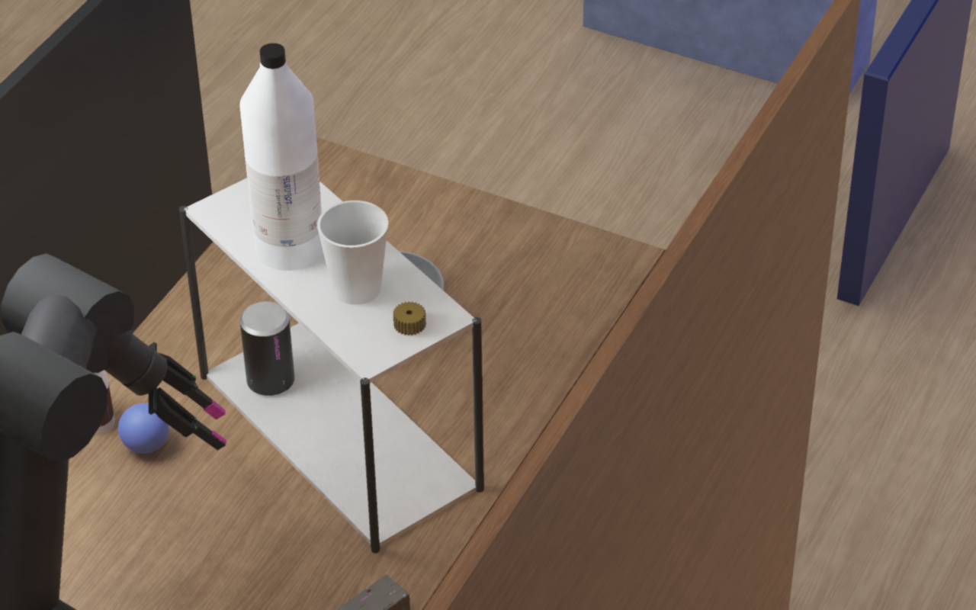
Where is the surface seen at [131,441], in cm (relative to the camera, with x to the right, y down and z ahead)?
(-46.9, 17.9, 318.9)

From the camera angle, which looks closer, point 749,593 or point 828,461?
point 749,593

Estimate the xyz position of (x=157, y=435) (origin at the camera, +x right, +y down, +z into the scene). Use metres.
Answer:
(-0.435, 0.171, 3.192)

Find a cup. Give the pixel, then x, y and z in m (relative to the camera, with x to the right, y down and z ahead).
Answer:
(354, 249), at (-0.161, -0.066, 2.910)

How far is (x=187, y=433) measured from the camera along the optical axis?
298.3 centimetres

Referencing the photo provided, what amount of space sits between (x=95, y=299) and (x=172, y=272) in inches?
41.84

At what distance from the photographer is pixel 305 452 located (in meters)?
3.216

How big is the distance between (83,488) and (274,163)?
0.562 meters

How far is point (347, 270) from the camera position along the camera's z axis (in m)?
2.940

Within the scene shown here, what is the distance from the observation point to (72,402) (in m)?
2.646

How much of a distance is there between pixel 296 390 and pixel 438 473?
0.819 feet

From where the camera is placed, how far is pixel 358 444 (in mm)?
3226

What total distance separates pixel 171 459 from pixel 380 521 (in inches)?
12.03

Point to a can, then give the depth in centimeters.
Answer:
[267,348], 322.5 centimeters

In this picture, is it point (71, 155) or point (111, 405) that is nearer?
point (111, 405)

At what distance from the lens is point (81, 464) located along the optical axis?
10.548 feet

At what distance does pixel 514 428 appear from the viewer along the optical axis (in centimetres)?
325.6

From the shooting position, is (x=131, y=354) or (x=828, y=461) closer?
(x=131, y=354)

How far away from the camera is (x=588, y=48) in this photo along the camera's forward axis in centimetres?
511.5
